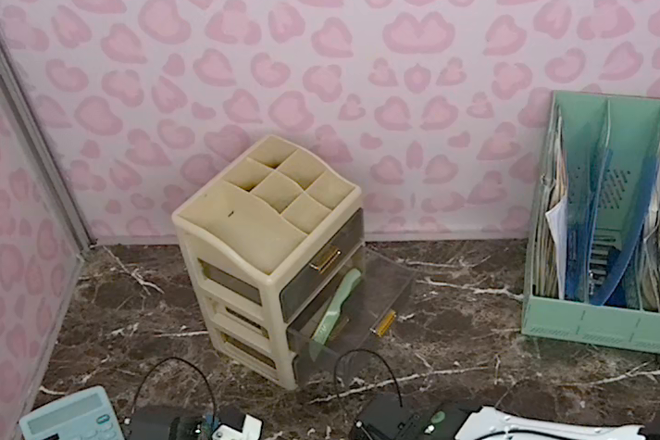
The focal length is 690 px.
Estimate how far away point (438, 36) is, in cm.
99.3
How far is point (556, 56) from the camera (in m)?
1.015
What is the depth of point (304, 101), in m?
1.072
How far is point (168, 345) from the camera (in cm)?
109.4
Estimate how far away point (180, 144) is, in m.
1.121
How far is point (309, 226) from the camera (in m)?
0.906
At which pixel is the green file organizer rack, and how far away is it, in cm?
(650, 216), 95.2 cm
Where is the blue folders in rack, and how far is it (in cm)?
(587, 194), 98.6 cm
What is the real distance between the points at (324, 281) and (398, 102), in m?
0.321
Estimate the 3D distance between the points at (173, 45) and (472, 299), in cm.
60.1
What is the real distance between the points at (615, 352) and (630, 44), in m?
0.459
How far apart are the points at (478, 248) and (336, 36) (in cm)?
44.0
